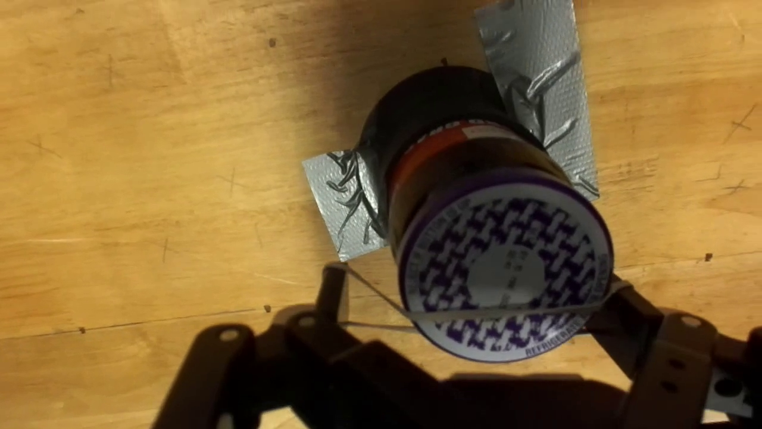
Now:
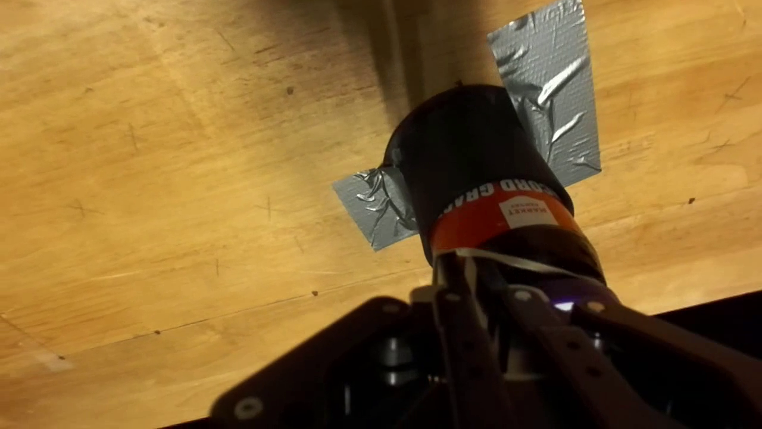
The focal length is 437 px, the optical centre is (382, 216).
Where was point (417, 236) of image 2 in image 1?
[388, 248]
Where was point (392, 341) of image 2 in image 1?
on the gripper
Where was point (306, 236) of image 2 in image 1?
[268, 226]
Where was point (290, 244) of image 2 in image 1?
[249, 234]
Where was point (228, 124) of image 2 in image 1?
[206, 71]
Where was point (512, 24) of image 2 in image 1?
[499, 2]
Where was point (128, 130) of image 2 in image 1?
[107, 62]
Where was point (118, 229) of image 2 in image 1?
[71, 180]
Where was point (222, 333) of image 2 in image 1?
[154, 346]
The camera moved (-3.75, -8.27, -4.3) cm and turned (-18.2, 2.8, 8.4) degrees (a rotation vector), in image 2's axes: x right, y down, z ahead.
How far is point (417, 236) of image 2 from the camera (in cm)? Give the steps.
Same point in image 1: (388, 248)
Lens distortion: small
Without the rotation = (388, 248) rotated by (18.2, -2.8, -8.4) degrees = (361, 108)
Shift in y = 108 - 236 = -128 px
Pixels from centre = 108 - 216 = -108 px
Depth = (focal length · move down - pixels from centre · move ahead) / shift = (437 · (-8.27) - (-108) · (-4.3)) / (-128) = (-3613.99 - 464.4) / (-128) = -4078.39 / (-128) = 31.9 cm
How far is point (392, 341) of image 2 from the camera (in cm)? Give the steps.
Same point in image 1: it moves with the camera, so can't triangulate
Depth by eye ≈ 11.4 cm
